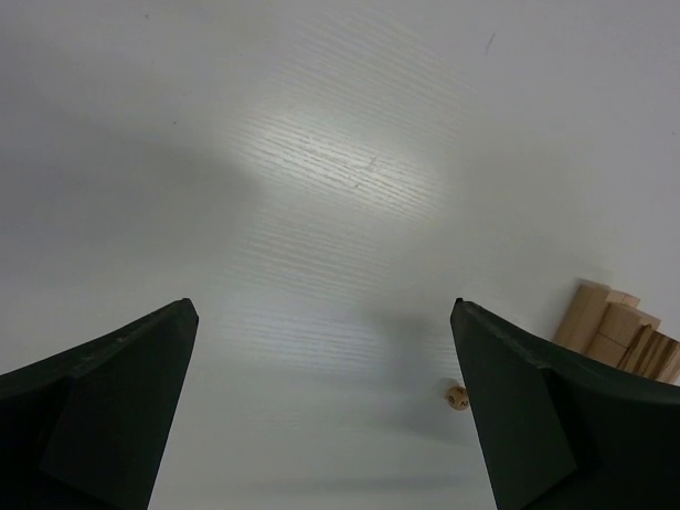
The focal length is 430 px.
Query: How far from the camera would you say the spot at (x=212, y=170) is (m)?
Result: 0.251
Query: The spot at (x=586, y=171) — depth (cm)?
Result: 36.3
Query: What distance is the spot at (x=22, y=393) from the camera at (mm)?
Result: 72
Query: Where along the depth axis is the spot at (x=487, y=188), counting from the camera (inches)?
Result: 13.0
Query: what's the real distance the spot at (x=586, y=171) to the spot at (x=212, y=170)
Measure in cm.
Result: 30.5
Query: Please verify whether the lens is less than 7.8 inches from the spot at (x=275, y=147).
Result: nope
